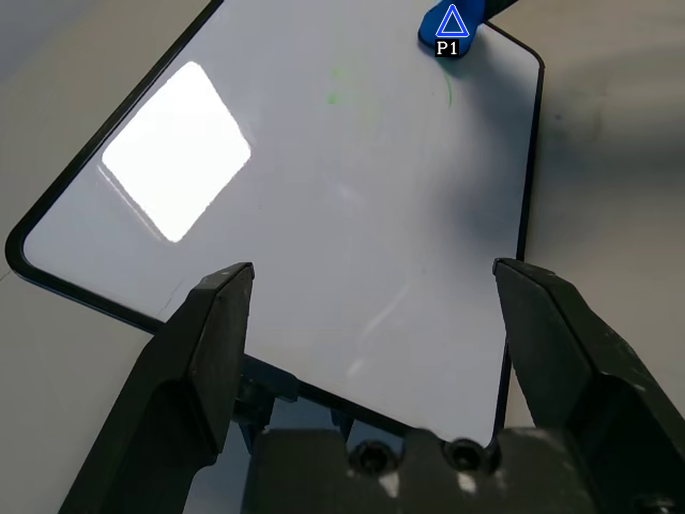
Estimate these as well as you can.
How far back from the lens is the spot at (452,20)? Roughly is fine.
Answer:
27 centimeters
